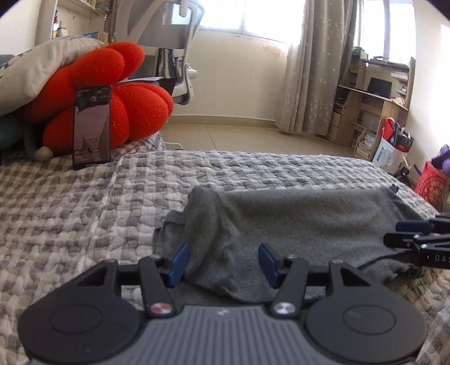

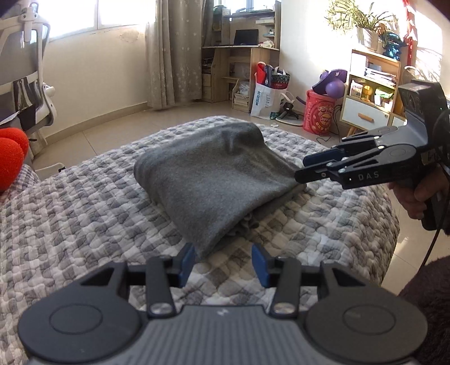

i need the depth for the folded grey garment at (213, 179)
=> approximately 23.9 centimetres
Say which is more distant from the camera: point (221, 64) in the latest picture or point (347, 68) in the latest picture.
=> point (221, 64) in the latest picture
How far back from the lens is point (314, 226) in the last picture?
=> approximately 22.3 centimetres
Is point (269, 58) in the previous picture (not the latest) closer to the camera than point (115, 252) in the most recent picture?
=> no
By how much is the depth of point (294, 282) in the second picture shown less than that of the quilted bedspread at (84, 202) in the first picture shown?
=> 17.1 centimetres
